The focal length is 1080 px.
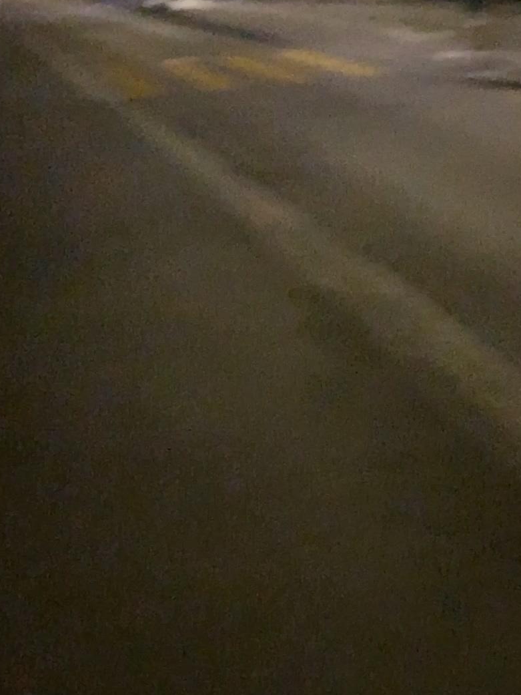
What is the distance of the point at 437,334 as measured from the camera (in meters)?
4.80

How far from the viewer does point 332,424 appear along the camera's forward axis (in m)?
3.81

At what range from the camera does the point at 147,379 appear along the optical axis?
13.7 feet

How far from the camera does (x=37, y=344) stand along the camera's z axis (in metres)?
4.51

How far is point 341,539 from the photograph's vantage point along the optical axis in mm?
3008

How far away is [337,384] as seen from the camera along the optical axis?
13.7 ft

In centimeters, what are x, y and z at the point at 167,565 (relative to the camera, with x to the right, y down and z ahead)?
(-24, 57, 287)

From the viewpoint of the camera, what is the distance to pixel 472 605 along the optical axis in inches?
106

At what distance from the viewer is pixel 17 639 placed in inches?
100

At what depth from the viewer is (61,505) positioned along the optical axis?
3.20 m

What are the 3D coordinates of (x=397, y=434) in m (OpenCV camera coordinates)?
(0.48, 0.30, 3.73)
